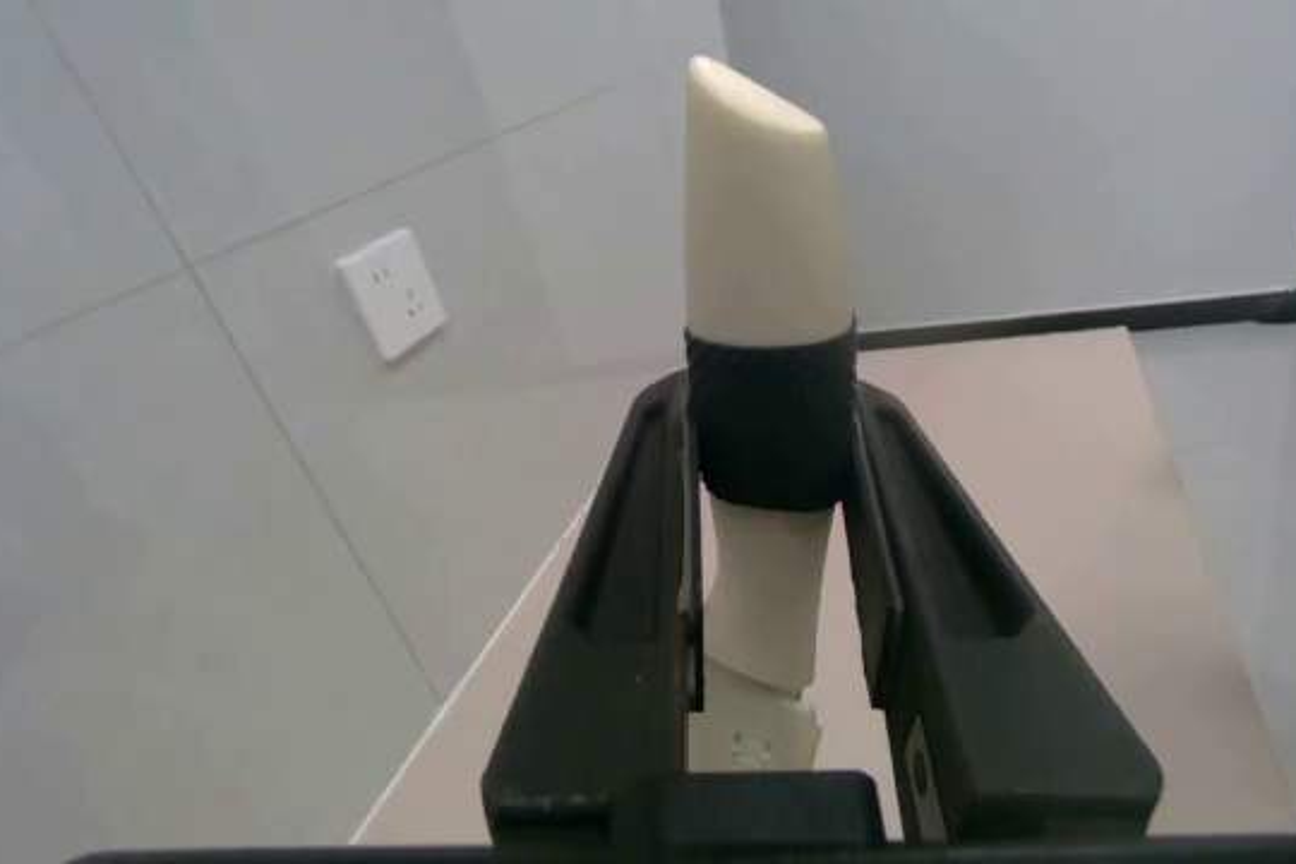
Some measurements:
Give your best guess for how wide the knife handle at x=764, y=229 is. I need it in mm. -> About 22 millimetres
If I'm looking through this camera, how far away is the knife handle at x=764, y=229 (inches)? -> About 3.7 inches
